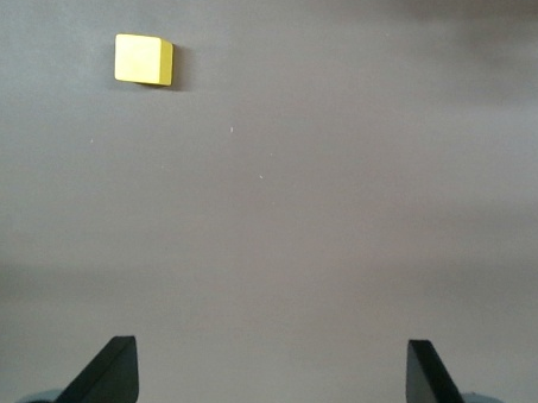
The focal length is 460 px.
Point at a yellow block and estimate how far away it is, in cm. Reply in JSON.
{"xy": [141, 56], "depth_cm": 49.6}
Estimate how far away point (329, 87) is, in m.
0.556
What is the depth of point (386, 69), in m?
0.552
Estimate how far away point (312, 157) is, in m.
0.570
